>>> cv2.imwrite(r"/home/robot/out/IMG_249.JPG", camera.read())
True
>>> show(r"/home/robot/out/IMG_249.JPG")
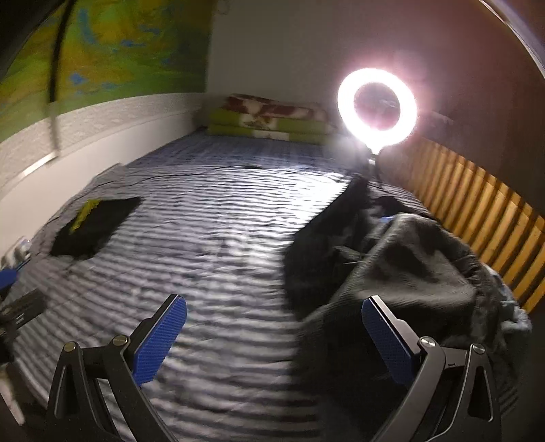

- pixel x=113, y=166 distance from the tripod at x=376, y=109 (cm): 114.6
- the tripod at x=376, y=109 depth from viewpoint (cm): 56.6
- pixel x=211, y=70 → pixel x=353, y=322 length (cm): 198.6
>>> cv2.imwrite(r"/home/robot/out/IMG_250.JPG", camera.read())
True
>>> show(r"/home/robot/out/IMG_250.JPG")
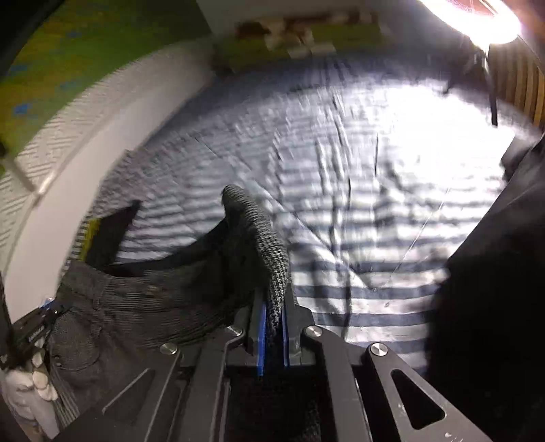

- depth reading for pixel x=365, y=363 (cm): 6.1
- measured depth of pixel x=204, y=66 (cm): 93.4
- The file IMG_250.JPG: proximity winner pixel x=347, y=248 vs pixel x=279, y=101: pixel x=347, y=248
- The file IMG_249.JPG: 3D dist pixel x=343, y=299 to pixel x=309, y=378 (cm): 12.4
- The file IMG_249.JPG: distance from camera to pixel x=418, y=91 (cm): 65.2
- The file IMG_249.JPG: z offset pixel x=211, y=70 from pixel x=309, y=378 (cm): 110.3
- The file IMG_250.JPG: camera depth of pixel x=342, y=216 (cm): 19.2
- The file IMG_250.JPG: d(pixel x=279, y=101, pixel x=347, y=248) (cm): 40.1
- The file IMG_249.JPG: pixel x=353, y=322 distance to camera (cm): 18.6
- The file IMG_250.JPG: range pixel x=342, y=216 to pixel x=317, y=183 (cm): 5.5
